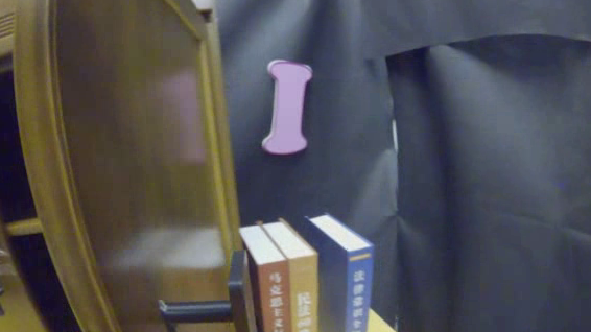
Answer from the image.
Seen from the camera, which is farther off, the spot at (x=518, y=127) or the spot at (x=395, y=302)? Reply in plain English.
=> The spot at (x=395, y=302) is farther.
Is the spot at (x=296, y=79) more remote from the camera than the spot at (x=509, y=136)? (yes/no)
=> yes
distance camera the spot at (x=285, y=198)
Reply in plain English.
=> About 111 cm from the camera.
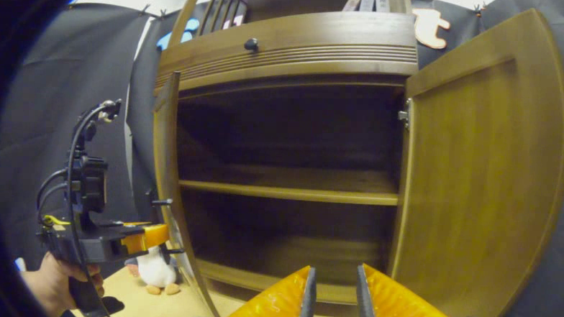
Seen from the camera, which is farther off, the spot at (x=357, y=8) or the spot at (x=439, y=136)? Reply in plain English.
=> The spot at (x=357, y=8) is farther.
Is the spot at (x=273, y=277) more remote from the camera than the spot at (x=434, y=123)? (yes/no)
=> yes
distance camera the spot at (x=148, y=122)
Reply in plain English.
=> About 90 cm from the camera.
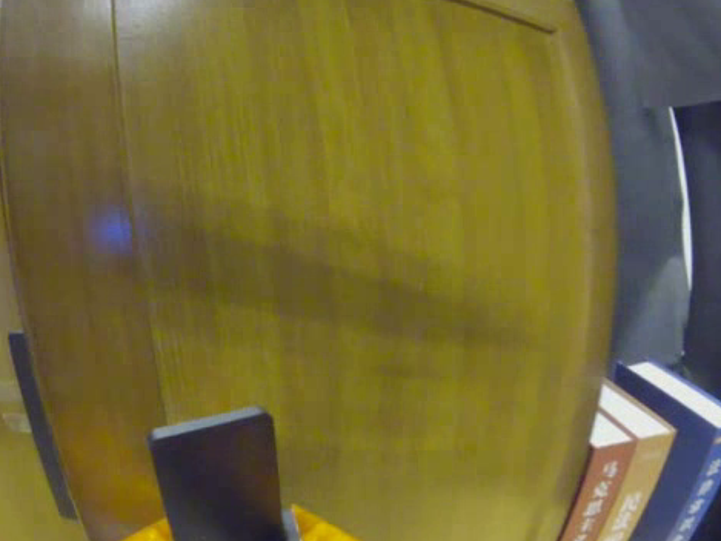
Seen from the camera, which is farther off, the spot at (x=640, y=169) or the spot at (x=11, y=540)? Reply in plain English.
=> The spot at (x=640, y=169) is farther.
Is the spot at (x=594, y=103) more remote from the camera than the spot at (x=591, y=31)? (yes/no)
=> no
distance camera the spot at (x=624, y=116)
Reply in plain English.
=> About 94 cm from the camera.
